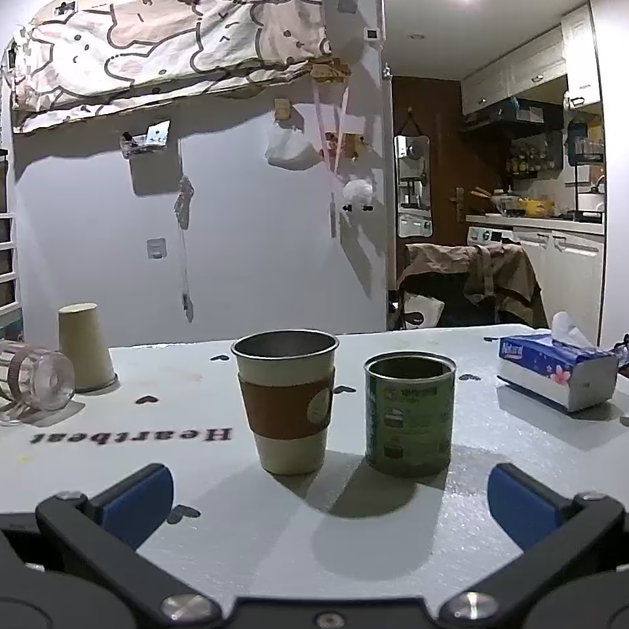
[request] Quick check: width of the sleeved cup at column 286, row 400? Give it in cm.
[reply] 6.8 centimetres.
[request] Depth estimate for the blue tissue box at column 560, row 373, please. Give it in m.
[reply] 0.453 metres.
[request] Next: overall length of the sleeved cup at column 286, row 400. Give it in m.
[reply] 0.120 metres.
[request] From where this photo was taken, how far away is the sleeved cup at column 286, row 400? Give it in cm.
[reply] 35.4 centimetres.
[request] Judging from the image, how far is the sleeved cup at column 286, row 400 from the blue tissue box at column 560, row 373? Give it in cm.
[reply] 28.0 centimetres.
